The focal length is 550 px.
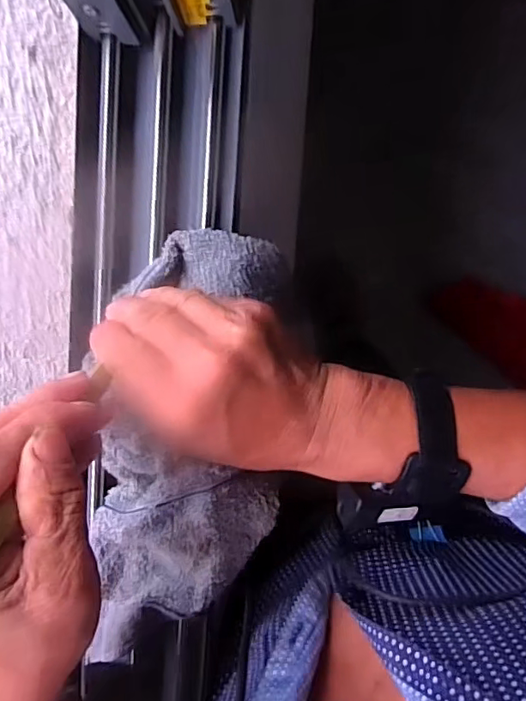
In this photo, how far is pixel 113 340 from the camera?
0.293m

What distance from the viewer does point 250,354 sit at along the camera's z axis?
26.4 centimetres

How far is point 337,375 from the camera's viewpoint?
29.9 cm

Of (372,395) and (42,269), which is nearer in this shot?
(372,395)

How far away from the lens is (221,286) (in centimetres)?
35.1

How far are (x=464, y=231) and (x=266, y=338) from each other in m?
1.283

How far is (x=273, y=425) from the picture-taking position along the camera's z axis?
0.907ft

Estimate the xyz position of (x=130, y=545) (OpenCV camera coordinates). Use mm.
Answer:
(-89, 132, 366)

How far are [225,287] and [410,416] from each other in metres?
0.139

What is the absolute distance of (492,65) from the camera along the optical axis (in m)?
1.393

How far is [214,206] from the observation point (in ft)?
1.204

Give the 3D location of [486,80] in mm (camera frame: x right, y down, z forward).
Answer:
(543, -648, 1394)

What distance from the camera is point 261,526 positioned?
0.365 m

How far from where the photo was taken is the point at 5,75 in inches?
15.72

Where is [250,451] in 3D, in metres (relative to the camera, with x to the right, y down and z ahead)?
(-0.006, 0.053, 0.280)

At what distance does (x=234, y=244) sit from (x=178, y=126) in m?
0.092

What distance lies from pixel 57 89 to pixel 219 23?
0.120 meters

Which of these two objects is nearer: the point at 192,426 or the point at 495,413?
the point at 192,426

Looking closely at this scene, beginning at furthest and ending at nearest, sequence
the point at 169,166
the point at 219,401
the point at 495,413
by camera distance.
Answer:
the point at 169,166 → the point at 495,413 → the point at 219,401

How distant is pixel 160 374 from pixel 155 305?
0.144ft

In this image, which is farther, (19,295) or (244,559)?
(19,295)

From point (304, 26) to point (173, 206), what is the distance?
1.032 metres

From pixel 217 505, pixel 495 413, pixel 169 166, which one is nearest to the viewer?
pixel 495 413
